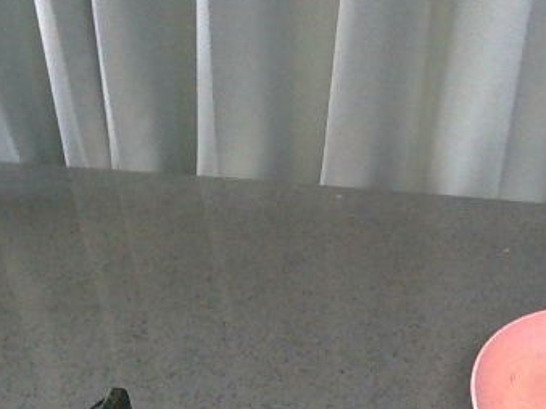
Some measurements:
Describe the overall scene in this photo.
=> A mostly bare, speckled grey surface stretches across the view, with pale, pleated curtains hanging behind it. Part of a round pink dish shows at the lower right, and a small dark tip pokes in at the bottom left.
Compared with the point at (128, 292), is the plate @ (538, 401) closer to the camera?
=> yes
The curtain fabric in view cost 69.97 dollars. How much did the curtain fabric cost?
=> The curtain fabric cost 69.97 dollars.
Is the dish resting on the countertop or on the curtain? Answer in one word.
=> Countertop
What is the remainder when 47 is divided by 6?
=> The remainder is 5
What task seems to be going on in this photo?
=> No clear task can be made out, though a gripper may be moving over the surface near a dish.
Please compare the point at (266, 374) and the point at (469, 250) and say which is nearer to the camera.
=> the point at (266, 374)
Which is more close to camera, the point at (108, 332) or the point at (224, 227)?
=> the point at (108, 332)
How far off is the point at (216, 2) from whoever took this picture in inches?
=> 26.9 inches
